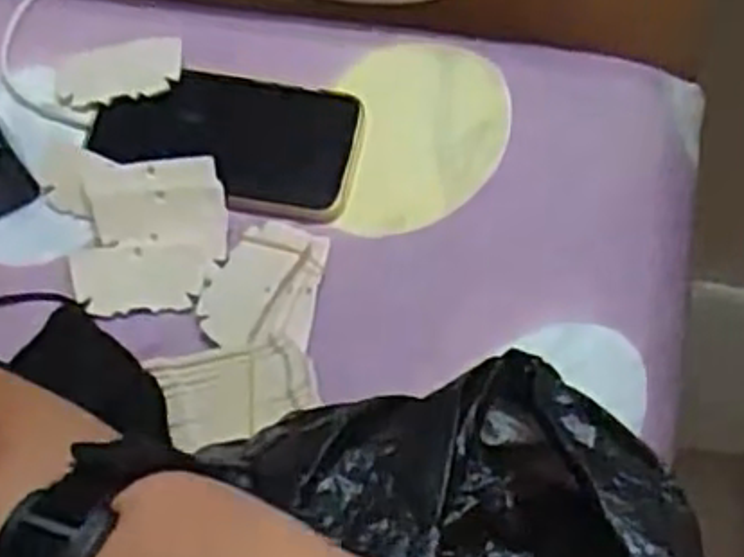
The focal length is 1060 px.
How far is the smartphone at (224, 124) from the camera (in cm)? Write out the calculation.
Edges: (95, 118), (353, 161)
Physical span parallel to the image plane ~ 14.1 cm
Apparent span = sqrt((353 - 95)**2 + (161 - 118)**2) = 262 px
Depth = focal length * physical span / apparent span = 1060 * 14.1 / 262 = 57.0 cm
